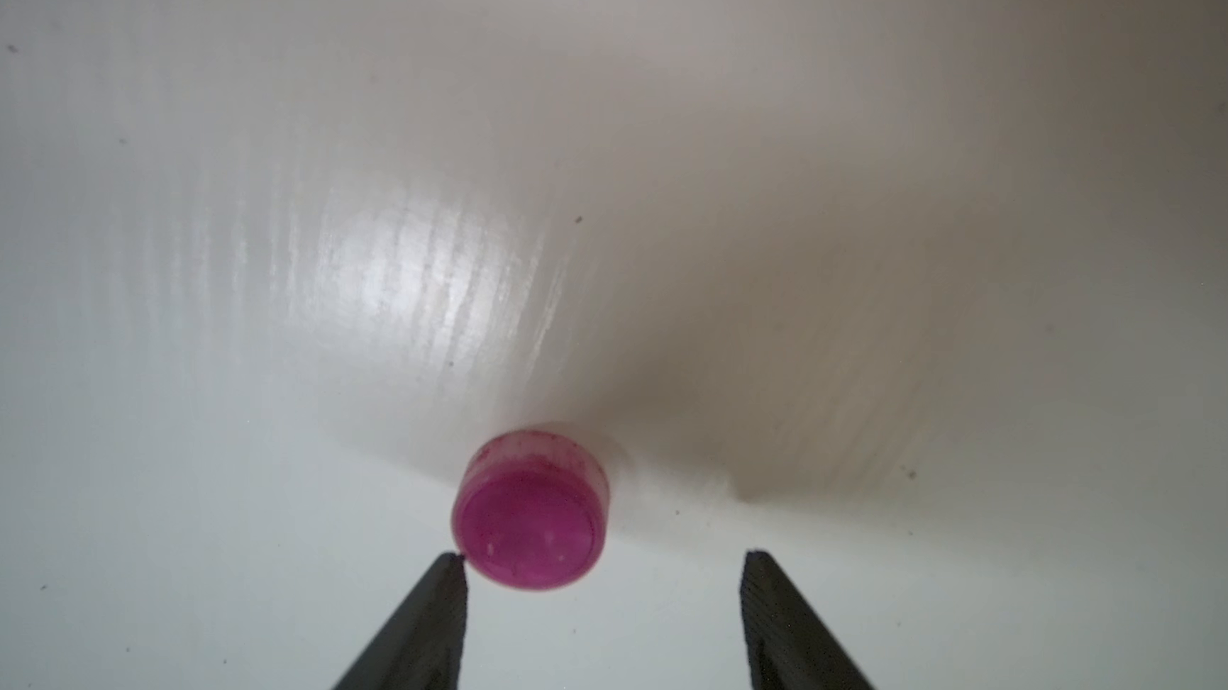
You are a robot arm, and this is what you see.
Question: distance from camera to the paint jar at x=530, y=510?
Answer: 3.8 inches

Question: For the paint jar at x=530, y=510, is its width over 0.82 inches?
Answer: yes

